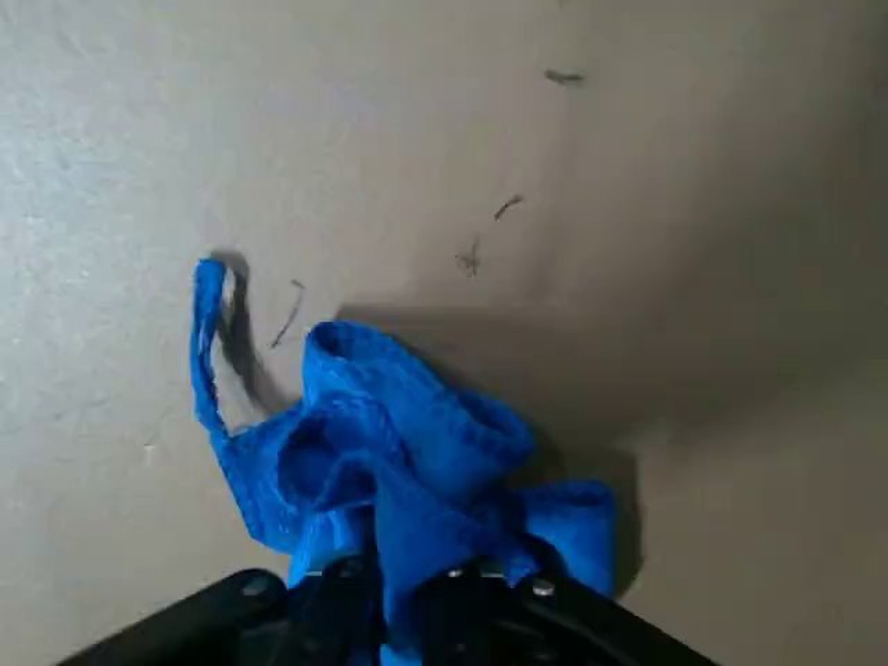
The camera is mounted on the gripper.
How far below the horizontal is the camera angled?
61 deg

